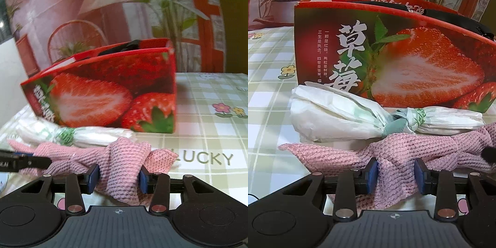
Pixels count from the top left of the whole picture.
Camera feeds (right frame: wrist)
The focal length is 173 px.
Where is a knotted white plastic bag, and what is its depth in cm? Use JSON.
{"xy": [343, 115], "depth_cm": 15.0}
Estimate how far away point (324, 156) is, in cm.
13.0
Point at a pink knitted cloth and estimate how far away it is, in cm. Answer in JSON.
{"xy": [399, 150], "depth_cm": 14.8}
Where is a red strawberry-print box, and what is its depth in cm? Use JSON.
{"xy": [399, 62], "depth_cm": 18.6}
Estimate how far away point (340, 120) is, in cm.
14.9
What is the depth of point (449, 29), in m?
0.163
